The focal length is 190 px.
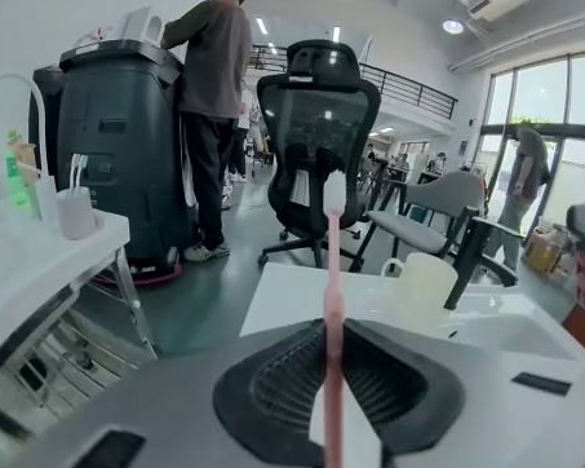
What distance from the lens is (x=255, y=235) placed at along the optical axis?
59.36 inches

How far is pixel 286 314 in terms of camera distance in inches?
10.62

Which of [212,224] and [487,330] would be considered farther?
[212,224]

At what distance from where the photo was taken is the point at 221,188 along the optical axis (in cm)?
110.8

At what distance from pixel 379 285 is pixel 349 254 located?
87.8cm

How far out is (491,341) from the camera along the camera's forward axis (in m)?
0.208

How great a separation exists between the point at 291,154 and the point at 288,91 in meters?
0.264

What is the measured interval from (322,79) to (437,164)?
5.674 meters

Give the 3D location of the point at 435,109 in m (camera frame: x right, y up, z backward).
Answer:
(4.013, 3.690, -4.048)

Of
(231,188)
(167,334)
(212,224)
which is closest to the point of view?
(167,334)

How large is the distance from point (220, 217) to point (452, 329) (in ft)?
3.696

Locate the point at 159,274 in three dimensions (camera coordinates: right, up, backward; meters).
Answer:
(-0.637, -0.193, -0.870)

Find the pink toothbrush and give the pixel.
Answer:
(331, 285)

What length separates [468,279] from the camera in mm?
257

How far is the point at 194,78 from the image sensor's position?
714mm

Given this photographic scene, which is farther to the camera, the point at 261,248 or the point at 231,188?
the point at 231,188

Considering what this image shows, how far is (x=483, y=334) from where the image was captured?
0.742 ft

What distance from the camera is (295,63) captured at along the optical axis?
0.526 metres
